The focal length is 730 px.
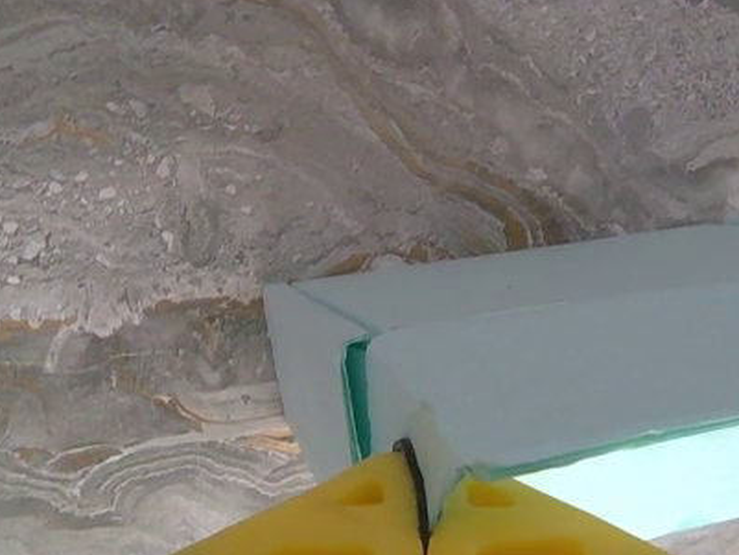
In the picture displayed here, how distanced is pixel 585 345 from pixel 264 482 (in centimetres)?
12.6

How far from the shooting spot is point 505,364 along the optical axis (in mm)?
102

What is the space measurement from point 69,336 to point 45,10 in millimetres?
84

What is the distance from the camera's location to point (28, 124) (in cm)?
18.6

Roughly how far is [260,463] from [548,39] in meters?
0.153

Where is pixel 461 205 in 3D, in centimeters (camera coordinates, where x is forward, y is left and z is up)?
(21.6, -2.8, 2.2)

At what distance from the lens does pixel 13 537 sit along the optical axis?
19.2 centimetres

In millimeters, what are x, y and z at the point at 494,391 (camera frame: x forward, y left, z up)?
(95, -17, -15)

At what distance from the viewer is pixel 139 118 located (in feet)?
0.633

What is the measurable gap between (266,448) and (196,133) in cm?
8.9

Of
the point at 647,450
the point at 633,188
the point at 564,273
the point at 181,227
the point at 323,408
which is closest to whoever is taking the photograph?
the point at 647,450

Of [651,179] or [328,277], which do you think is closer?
[328,277]

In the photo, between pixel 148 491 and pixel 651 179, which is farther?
pixel 651 179

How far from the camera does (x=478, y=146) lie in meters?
0.217

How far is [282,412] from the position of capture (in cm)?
20.7

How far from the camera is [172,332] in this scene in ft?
0.651

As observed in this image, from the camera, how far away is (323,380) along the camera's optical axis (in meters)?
0.145
